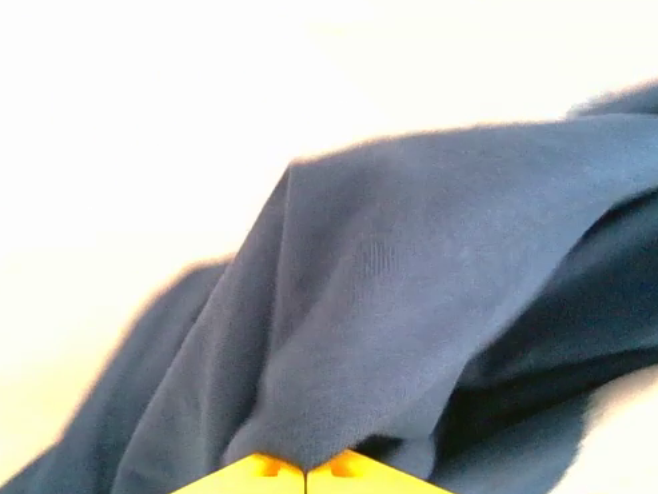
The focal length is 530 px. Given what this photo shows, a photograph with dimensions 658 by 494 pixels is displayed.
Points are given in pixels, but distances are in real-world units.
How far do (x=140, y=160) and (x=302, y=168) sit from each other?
327 mm

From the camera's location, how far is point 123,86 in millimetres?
442

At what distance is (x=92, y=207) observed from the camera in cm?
35.7

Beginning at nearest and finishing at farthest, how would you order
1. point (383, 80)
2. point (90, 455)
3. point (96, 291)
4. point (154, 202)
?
point (90, 455), point (96, 291), point (154, 202), point (383, 80)

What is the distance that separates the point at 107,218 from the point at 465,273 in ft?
1.037

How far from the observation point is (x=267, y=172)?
0.476 metres

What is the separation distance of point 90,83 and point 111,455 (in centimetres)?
30.5

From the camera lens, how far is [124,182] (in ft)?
1.259

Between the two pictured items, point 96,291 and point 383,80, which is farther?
point 383,80

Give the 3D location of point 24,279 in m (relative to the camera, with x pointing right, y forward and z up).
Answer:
(-0.182, 0.303, -0.019)

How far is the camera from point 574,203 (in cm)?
11.0

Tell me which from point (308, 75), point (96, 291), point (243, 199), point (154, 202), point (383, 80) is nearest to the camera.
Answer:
point (96, 291)

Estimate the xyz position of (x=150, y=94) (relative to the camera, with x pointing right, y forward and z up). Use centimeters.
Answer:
(-15.5, 45.4, 13.2)

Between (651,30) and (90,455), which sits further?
(651,30)

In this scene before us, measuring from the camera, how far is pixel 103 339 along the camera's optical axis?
1.007 ft

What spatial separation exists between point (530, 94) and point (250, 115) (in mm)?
412

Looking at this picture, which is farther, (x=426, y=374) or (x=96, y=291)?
(x=96, y=291)

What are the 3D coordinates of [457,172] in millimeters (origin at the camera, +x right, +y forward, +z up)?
(25, 107, 15)

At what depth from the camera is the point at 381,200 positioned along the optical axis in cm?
10.3

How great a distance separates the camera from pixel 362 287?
0.092 metres

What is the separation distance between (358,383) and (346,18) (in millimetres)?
698

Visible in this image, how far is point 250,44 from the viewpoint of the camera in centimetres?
58.3

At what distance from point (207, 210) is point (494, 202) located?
334 millimetres
